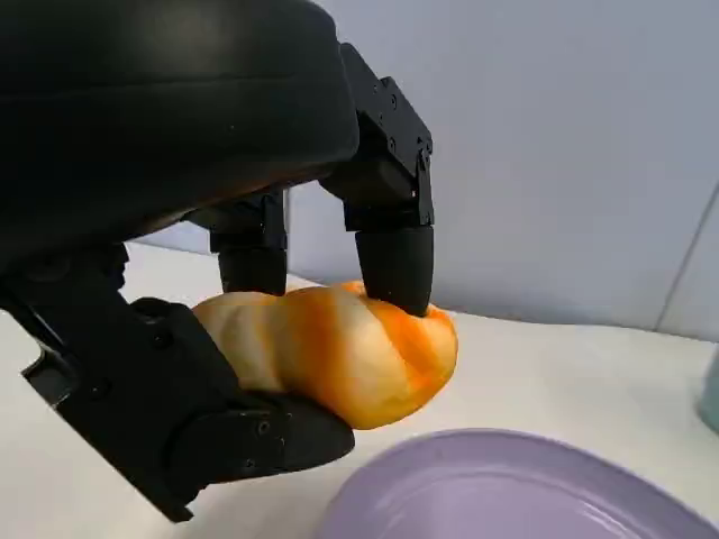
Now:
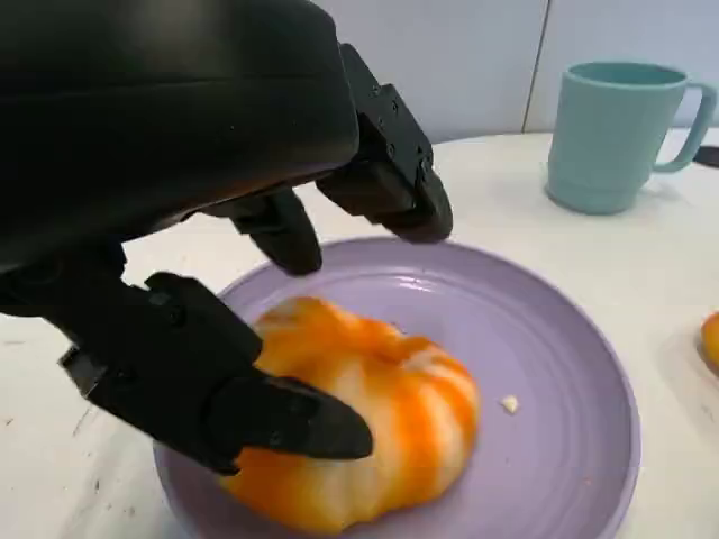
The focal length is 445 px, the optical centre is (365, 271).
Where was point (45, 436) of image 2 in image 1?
out of view
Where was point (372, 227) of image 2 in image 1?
[503, 409]
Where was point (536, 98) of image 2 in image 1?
[674, 300]
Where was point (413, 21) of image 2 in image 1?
[562, 210]
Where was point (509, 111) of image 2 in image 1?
[643, 307]
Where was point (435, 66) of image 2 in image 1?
[574, 252]
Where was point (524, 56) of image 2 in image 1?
[668, 259]
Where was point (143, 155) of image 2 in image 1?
on the gripper
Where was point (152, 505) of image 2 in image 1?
out of view
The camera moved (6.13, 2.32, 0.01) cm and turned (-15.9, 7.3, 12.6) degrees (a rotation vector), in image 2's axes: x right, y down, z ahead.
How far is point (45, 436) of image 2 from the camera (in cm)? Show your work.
In image 1: out of view, so can't triangulate
Depth by eye ≈ 20.4 cm
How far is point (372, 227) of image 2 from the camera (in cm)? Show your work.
In image 1: (503, 409)
Lens distortion: small
Without the rotation = (503, 409) rotated by (15.9, -7.3, -12.6) degrees = (451, 255)
Parallax in x = 451 − 372 = 79 px
Pixels from centre = 451 − 365 = 86 px
Depth = (focal length × move right − pixels from centre × move ahead) ÷ parallax = (445 × 6.13 − 86 × 0.01) ÷ 79 = (2727.85 − 0.86) ÷ 79 = 2726.99 ÷ 79 = 34.5 cm
